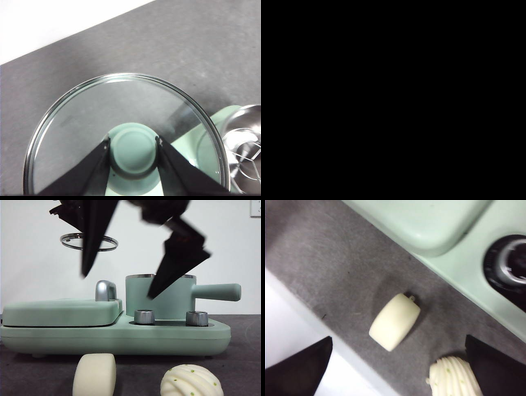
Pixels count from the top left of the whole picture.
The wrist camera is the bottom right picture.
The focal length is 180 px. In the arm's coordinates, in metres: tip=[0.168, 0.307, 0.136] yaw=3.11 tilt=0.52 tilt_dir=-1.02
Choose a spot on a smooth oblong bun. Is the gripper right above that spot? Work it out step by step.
Smooth oblong bun: pixel (394, 321)
Going straight down, the gripper lands at: (425, 327)
Gap right in the picture ≈ -0.025 m
Gap up in the picture ≈ 0.009 m
Picture right, in the arm's axes = (cos(yaw), sin(yaw)) = (cos(3.11), sin(3.11)) = (-1.000, 0.032)
Picture up, in the arm's axes = (-sin(yaw), cos(yaw)) = (-0.032, -1.000)
Move = gap right * picture right + gap up * picture up = -0.025 * (-1.000, 0.032) + 0.009 * (-0.032, -1.000) = (0.025, -0.010) m
Target = tip + move = (0.168, 0.307) + (0.025, -0.010) = (0.193, 0.297) m
Length of the move = sqrt(0.025^2 + (-0.010)^2) = 0.027 m
Lined up (within 0.02 m)? 0.027 >= 0.02, so no
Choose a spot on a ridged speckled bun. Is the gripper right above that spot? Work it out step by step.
Ridged speckled bun: pixel (453, 377)
Going straight down, the gripper lands at: (425, 327)
Gap right in the picture ≈ 0.034 m
Gap up in the picture ≈ -0.047 m
Picture right, in the arm's axes = (cos(yaw), sin(yaw)) = (cos(3.11), sin(3.11)) = (-1.000, 0.032)
Picture up, in the arm's axes = (-sin(yaw), cos(yaw)) = (-0.032, -1.000)
Move = gap right * picture right + gap up * picture up = 0.034 * (-1.000, 0.032) + (-0.047) * (-0.032, -1.000) = (-0.032, 0.048) m
Target = tip + move = (0.168, 0.307) + (-0.032, 0.048) = (0.136, 0.355) m
Length of the move = sqrt((-0.032)^2 + 0.048^2) = 0.058 m
Lined up (within 0.02 m)? 0.058 >= 0.02, so no
